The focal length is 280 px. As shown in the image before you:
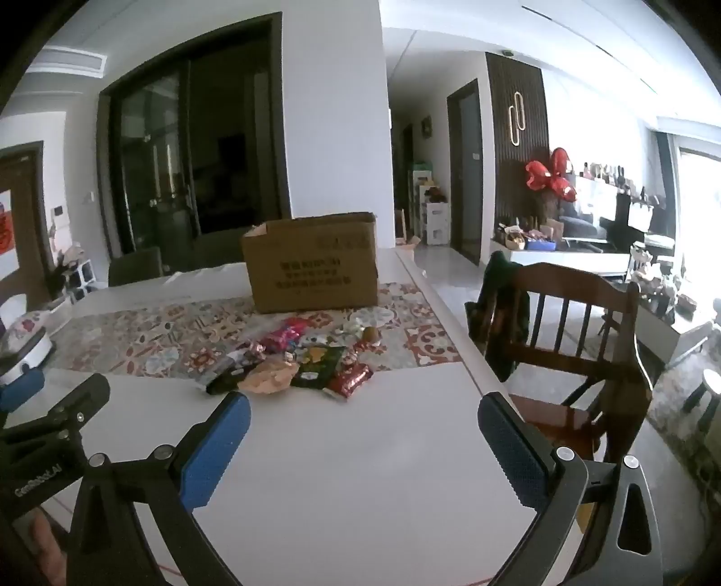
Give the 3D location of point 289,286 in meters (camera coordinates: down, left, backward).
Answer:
(-0.043, 0.131, -0.474)

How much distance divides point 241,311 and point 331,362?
27.5cm

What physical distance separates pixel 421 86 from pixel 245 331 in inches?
159.36

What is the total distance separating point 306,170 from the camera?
1.392 meters

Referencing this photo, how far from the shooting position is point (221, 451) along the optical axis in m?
0.077

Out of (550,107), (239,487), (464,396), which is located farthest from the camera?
(550,107)

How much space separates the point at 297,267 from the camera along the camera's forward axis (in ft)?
1.505

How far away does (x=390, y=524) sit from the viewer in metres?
0.169

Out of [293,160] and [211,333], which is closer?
[211,333]

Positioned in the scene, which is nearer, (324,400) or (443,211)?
(324,400)

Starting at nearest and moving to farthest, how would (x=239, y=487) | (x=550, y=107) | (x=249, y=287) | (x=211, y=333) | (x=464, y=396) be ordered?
(x=239, y=487), (x=464, y=396), (x=211, y=333), (x=249, y=287), (x=550, y=107)

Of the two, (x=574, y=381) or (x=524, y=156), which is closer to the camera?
(x=574, y=381)

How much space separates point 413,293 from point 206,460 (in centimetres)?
50.5

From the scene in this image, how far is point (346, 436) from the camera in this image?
0.254 metres

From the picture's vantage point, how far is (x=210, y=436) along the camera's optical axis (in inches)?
2.83

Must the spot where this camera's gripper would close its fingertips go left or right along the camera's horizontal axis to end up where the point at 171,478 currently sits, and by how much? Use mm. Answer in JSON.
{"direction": "left", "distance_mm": 53}

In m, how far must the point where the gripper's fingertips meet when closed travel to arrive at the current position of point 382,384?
0.197

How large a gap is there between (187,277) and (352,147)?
1113 mm

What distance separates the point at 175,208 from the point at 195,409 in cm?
182.9

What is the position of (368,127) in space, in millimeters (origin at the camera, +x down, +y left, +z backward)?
(-1018, -22, -1311)

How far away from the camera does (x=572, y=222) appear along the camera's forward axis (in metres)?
2.239

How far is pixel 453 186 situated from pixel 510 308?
10.734ft

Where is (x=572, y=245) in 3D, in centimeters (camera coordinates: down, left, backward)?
(-65.7, -210.6, -219.9)

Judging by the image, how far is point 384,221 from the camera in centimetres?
157.0

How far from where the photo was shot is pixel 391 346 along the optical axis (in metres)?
0.389

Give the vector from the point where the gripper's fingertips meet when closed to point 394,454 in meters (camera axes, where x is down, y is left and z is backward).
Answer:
(0.096, -0.026, -0.102)

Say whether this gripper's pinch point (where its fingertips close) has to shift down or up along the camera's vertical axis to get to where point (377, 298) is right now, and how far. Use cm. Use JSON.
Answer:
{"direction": "up", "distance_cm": 5.8}
